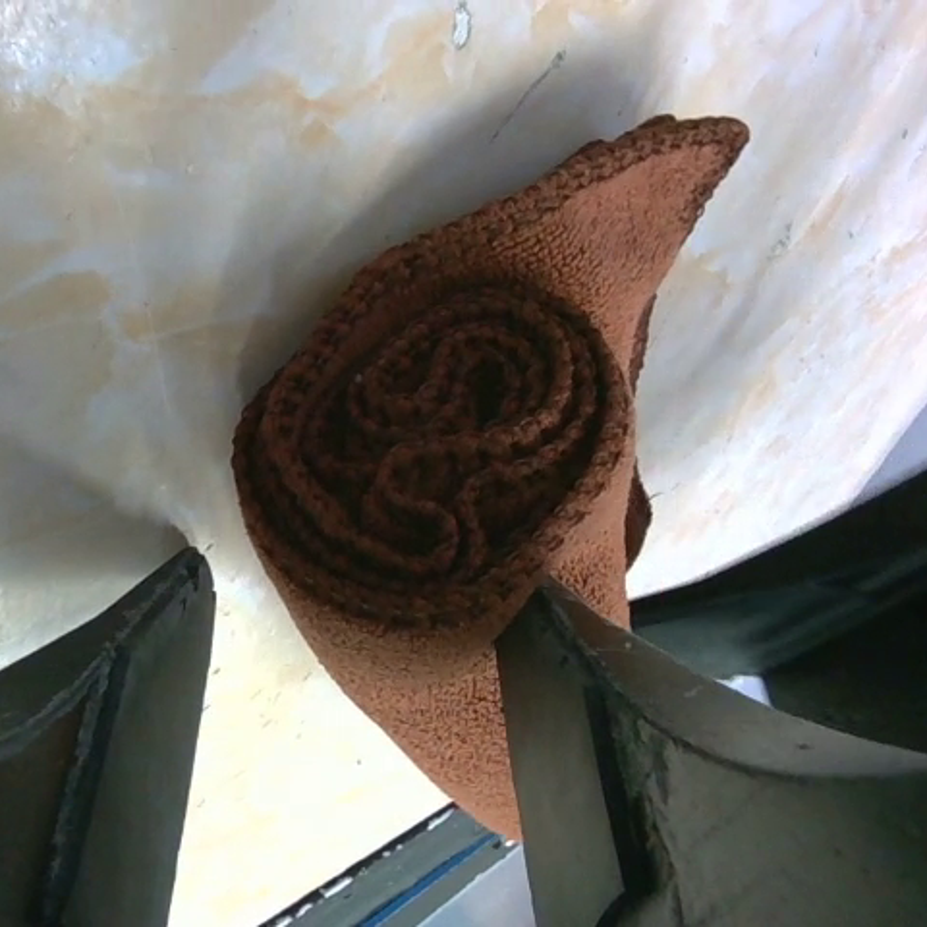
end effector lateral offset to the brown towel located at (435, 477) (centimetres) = 1.3 right
